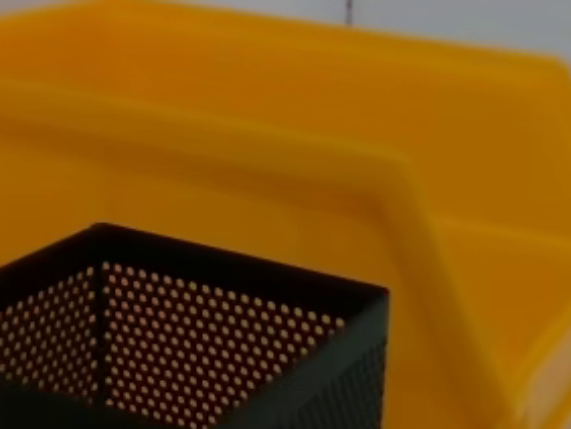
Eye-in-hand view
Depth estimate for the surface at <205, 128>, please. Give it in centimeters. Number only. 32
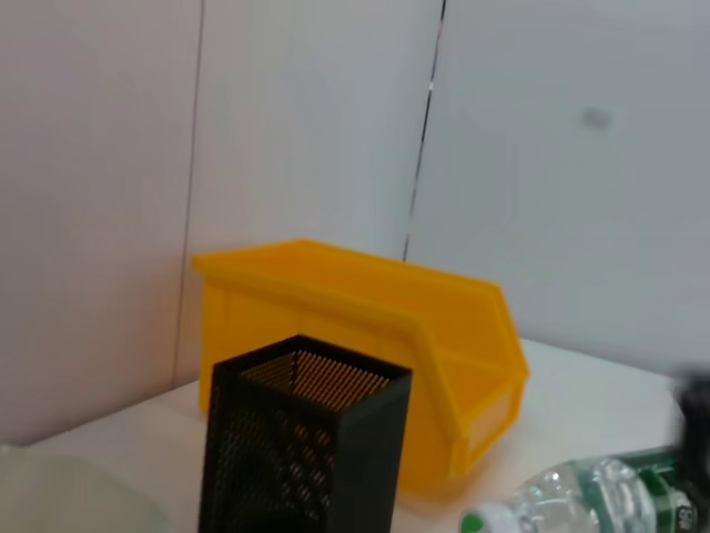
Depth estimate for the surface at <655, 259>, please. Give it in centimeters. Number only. 74
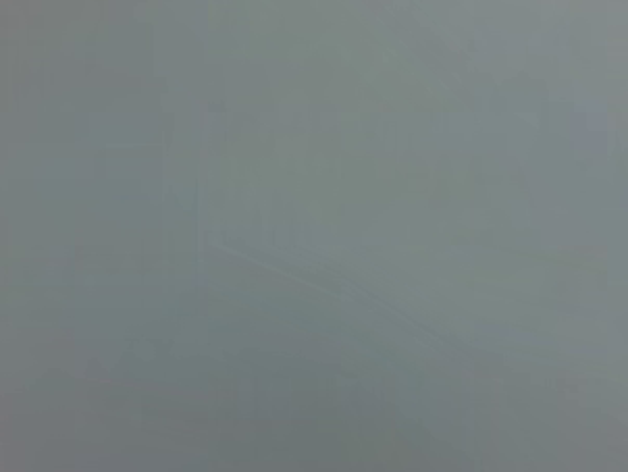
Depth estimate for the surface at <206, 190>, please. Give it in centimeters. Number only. 20
